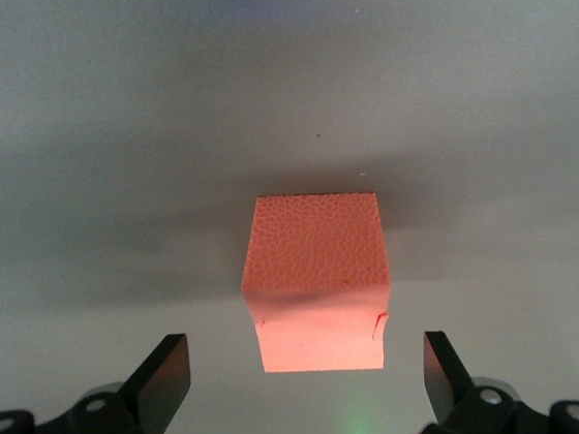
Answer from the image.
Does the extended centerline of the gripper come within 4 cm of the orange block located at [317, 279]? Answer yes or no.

Yes.

